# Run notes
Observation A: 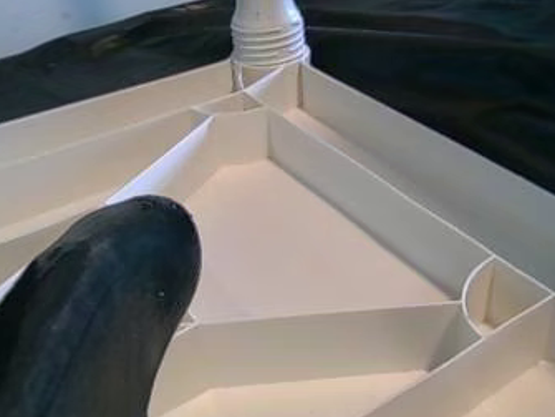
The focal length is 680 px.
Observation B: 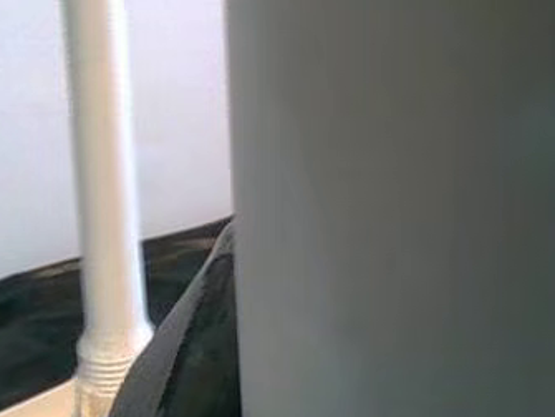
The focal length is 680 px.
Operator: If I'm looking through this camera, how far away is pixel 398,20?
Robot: Close to 4.3 cm.
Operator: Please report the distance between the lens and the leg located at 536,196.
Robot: 4.3 cm from the camera.
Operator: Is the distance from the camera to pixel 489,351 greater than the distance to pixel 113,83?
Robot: No.
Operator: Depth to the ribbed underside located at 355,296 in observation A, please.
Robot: The ribbed underside located at 355,296 in observation A sits about 28.0 cm away.
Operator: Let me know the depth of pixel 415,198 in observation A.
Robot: Its depth is about 33.9 cm.
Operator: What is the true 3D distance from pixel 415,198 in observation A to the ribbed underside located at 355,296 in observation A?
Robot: I'd say 8.2 cm.
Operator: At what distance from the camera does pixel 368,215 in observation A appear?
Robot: 31.7 cm from the camera.
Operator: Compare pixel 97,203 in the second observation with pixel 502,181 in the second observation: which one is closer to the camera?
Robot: The nearer one is pixel 502,181 in the second observation.
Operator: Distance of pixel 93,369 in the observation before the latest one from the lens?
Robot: It's roughly 6.9 cm from the lens.
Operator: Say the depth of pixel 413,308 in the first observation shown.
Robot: 23.6 cm, roughly.
